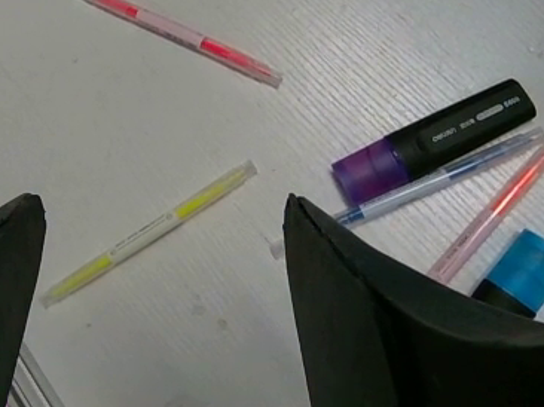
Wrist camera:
Sweeping right in the camera image, does the gripper travel toward or away from the purple marker at [406, 155]? toward
From the camera's view, a person staring at the pink pen at [146, 18] hears 'look at the purple marker at [406, 155]'. Which way do they turn, left or right? right
Ignoring the half of the frame that the pink pen at [146, 18] is missing from, which half remains to look at, right or left? left
